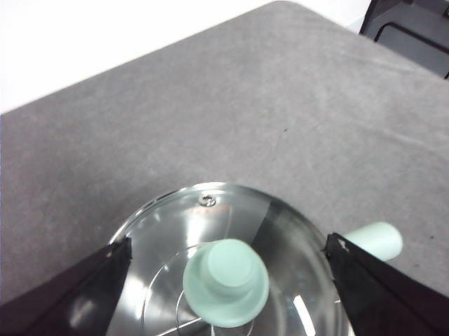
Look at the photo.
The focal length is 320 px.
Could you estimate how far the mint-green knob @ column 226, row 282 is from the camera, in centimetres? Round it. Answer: 16 cm.
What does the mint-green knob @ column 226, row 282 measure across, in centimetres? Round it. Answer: 5 cm.
